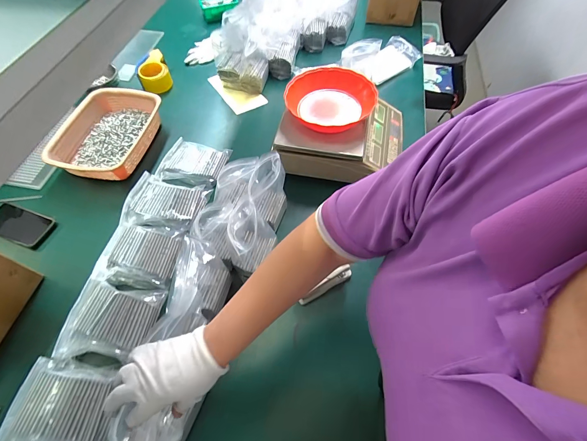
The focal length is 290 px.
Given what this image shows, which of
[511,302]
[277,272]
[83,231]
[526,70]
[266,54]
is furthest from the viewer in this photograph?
[526,70]

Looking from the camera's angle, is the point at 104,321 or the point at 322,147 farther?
the point at 322,147

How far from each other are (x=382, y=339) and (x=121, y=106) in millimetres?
931

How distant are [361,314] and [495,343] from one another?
1.292 feet

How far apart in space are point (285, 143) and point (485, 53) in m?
0.992

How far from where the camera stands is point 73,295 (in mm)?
659

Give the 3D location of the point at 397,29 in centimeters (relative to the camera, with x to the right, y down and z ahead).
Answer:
(39.3, -71.9, 111.3)

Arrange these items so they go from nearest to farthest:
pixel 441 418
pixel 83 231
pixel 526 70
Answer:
pixel 441 418 → pixel 83 231 → pixel 526 70

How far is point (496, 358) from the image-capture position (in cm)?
20.3

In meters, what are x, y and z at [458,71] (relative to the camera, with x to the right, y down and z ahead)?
(0.635, -0.572, 1.134)

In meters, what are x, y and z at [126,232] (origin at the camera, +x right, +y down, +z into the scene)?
(-0.355, 0.026, 0.627)

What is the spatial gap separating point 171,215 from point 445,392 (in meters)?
0.577

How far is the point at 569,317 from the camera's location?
17.2 cm

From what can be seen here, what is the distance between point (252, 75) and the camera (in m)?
0.902

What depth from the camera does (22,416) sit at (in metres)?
0.455

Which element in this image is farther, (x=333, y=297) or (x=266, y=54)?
(x=266, y=54)

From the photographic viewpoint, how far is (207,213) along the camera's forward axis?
581 mm

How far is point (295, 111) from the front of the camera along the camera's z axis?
73.4 centimetres

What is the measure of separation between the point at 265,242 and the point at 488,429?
0.445m

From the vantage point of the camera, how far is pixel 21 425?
0.446 m

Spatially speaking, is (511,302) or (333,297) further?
(333,297)

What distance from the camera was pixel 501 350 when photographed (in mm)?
200
